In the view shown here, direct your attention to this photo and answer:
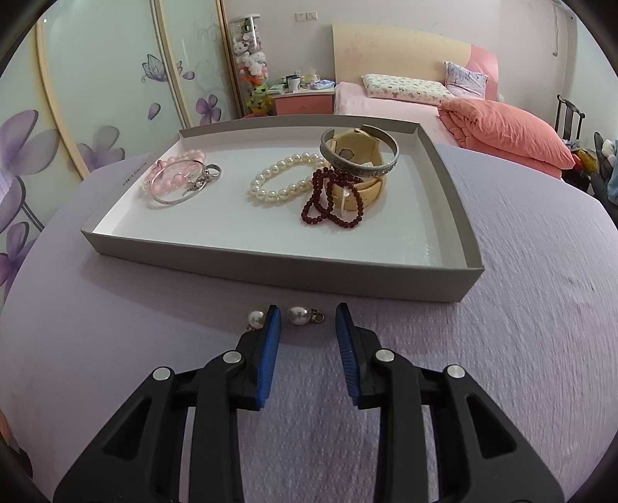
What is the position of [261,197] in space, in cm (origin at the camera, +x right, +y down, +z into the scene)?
(-3.9, -4.5, 19.2)

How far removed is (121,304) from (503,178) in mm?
402

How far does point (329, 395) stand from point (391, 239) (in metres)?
0.106

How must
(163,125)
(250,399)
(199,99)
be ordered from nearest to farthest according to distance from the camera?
1. (250,399)
2. (163,125)
3. (199,99)

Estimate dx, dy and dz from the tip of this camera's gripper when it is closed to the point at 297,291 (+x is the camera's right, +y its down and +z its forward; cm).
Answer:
(-0.7, -1.4, 0.8)

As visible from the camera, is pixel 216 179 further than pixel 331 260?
Yes

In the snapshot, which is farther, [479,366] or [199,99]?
[199,99]

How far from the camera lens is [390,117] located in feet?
3.423

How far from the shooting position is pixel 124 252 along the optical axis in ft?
0.496

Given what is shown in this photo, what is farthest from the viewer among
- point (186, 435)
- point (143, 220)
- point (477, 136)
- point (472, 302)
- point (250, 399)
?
point (477, 136)

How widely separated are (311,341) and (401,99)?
164.0cm

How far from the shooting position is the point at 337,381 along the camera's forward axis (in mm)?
103

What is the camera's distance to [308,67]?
59.86 inches

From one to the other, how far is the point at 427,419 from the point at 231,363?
0.095 meters

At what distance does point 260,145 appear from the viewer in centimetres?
25.9

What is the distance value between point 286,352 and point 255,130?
256 mm

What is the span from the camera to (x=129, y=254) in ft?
0.496

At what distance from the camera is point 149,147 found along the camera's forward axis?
3.035 ft

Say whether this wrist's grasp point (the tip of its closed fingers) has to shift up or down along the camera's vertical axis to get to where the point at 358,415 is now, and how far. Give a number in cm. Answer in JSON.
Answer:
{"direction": "down", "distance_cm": 4.1}

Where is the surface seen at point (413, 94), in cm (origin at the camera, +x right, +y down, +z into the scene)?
(67.5, -101.0, 118.9)

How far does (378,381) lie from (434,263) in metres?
0.098

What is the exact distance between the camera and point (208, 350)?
0.117 metres

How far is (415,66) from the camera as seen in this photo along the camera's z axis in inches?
51.42

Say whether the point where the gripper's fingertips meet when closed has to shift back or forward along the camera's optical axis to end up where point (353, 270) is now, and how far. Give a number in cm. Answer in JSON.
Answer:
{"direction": "back", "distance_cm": 2.0}

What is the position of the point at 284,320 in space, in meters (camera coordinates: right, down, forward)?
(-0.013, 0.038, 0.126)

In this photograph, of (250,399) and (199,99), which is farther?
(199,99)

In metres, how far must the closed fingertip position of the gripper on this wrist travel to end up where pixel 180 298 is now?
0.087
